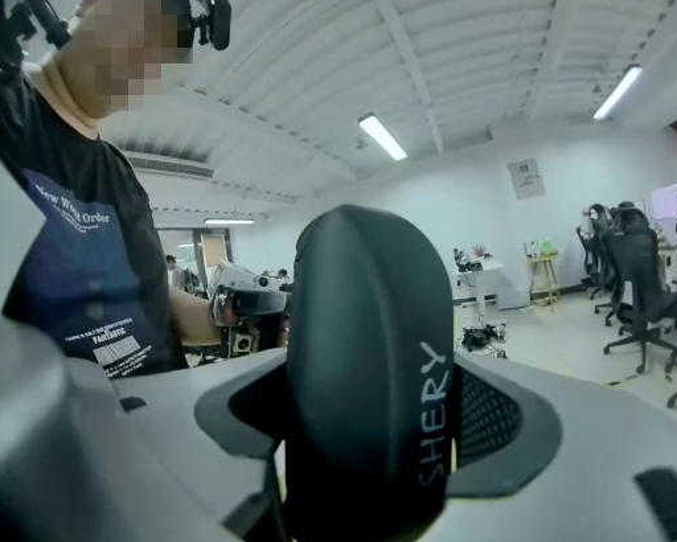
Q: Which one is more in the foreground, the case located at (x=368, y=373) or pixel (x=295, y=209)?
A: The case located at (x=368, y=373), I think.
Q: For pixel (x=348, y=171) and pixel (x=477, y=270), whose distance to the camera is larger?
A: Pixel (x=348, y=171) is further.
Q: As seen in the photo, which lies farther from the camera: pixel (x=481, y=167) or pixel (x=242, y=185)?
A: Pixel (x=242, y=185).
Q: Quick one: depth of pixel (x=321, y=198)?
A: Close to 4.40 metres.
